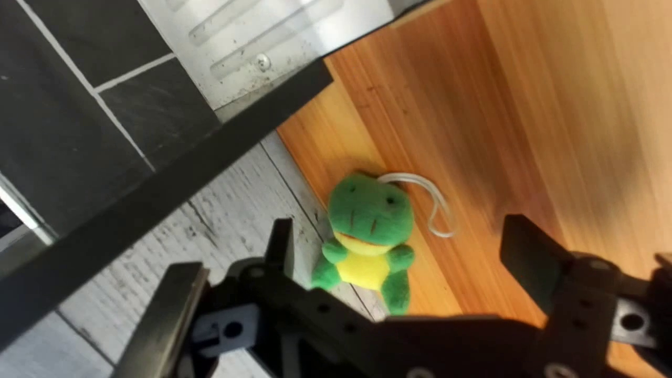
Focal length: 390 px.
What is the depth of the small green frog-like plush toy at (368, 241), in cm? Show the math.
Actual size ≈ 3.7 cm
Edge pixels: (334, 234), (413, 252)
Apparent size = √((413 − 334)² + (252 − 234)²) = 81 px
Depth = focal length × actual size / apparent size = 390 × 3.7 / 81 = 17.8 cm
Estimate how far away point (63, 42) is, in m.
0.159
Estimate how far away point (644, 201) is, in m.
0.135
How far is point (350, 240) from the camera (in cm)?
17.2
